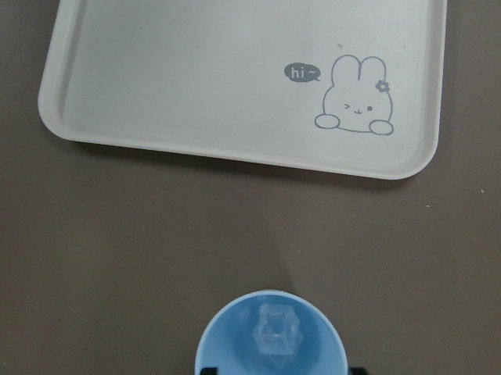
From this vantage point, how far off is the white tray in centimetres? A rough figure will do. 28
